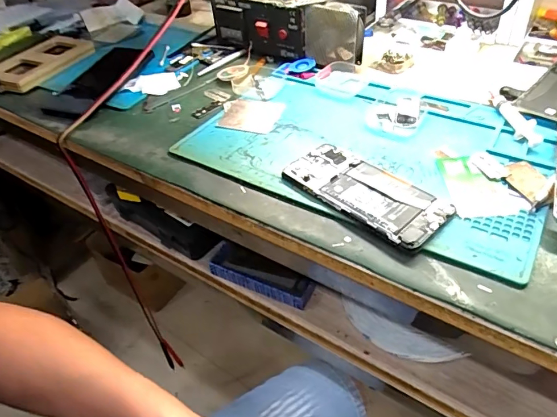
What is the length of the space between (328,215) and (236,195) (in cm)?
9.7

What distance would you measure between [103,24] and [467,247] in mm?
734

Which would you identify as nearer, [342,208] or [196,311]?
[342,208]

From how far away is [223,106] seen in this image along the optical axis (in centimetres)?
54.9

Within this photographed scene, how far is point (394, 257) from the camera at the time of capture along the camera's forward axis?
14.00 inches

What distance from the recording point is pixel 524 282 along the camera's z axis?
324 mm

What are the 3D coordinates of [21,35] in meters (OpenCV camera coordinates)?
(-0.430, -0.291, 0.732)

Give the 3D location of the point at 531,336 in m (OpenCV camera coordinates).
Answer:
(0.176, 0.089, 0.294)

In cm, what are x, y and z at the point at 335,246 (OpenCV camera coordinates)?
(4.9, 3.2, 37.0)

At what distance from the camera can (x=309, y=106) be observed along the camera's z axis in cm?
53.7

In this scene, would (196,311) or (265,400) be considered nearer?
(265,400)

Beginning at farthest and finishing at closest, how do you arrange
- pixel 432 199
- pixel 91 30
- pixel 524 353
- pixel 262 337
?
pixel 262 337, pixel 91 30, pixel 432 199, pixel 524 353

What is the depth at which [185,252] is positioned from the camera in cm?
56.7

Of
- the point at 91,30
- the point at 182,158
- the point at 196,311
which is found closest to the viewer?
the point at 182,158

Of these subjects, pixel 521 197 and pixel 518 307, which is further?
pixel 521 197

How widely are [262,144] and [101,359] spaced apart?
0.265 metres

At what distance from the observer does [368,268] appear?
1.162ft

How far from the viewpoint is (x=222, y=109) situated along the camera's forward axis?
0.545 meters

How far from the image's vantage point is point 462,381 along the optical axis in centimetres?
42.6

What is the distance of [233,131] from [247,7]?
232mm

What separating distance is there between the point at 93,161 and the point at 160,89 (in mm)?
158

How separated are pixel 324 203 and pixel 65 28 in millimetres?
619

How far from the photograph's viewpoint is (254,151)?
477mm
